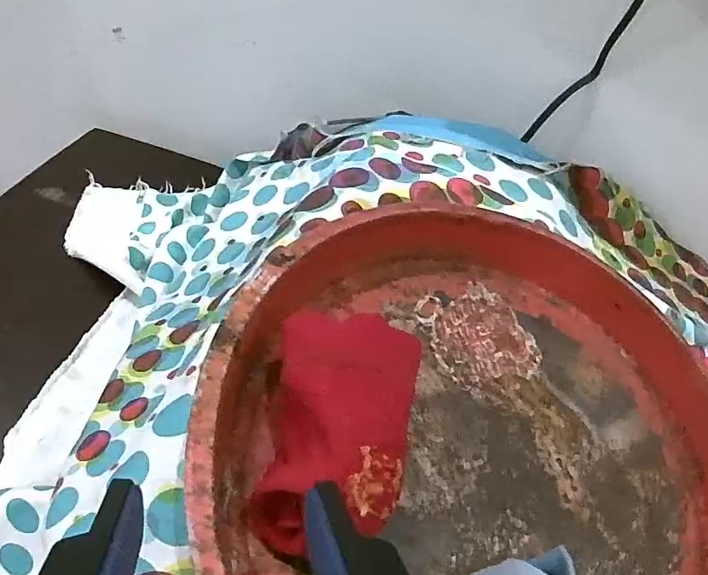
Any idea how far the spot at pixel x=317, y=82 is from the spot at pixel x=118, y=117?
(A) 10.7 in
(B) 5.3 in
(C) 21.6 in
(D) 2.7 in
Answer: (A)
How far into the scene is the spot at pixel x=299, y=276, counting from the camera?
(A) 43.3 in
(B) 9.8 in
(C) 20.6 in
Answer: (B)
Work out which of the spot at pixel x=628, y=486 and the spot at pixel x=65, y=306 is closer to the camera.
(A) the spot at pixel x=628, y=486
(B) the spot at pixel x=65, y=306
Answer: (A)
